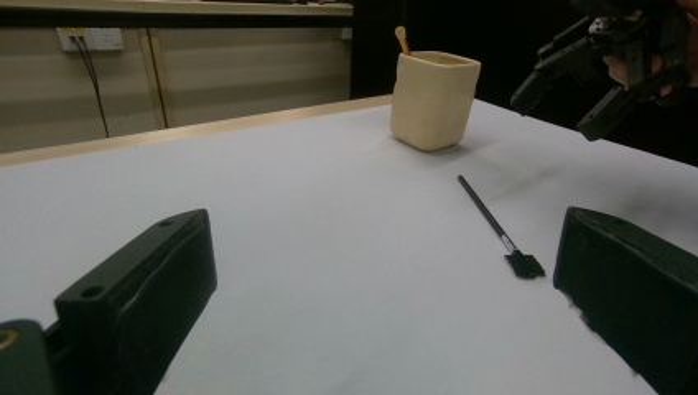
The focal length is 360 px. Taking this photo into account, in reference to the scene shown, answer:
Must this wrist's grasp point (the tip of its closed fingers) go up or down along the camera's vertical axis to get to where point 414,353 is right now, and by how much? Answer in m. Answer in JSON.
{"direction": "down", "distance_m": 0.084}

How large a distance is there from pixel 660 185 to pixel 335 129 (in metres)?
0.419

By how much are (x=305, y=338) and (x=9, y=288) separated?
0.632ft

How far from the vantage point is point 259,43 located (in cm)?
156.1

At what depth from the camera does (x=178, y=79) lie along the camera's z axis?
1.415m

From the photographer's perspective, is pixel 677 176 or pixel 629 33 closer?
pixel 629 33

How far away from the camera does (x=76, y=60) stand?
1164 mm

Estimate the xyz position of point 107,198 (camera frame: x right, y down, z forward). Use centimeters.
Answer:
(-21.7, 0.0, 31.9)

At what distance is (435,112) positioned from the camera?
431 mm

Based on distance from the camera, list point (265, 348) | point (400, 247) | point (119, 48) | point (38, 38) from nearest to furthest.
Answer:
point (265, 348) → point (400, 247) → point (38, 38) → point (119, 48)

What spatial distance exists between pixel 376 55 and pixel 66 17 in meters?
1.003

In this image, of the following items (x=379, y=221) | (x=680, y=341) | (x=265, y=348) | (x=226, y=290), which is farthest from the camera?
(x=379, y=221)

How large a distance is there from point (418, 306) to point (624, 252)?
181 mm

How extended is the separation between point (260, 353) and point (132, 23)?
3.441 ft

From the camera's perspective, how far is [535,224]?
33.8 cm

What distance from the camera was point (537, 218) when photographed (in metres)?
0.350

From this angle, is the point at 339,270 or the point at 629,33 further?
the point at 629,33

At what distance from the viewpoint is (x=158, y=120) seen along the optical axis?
4.673 ft

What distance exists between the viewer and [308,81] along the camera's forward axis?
5.950ft

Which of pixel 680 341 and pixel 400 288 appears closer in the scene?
pixel 680 341

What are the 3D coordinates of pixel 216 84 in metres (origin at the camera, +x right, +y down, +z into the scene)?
(-0.569, -0.485, 1.523)

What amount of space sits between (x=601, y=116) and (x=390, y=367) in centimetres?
25.1

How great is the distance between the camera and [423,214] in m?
0.338

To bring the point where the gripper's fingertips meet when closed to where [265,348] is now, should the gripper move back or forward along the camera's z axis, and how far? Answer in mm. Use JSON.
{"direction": "forward", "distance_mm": 91}

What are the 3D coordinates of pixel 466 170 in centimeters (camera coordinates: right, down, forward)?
(14.1, -3.4, 43.0)

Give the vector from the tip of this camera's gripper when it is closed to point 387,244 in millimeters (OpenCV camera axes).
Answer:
(22, 31, 183)

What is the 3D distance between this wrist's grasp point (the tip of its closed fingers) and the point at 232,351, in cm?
14.0
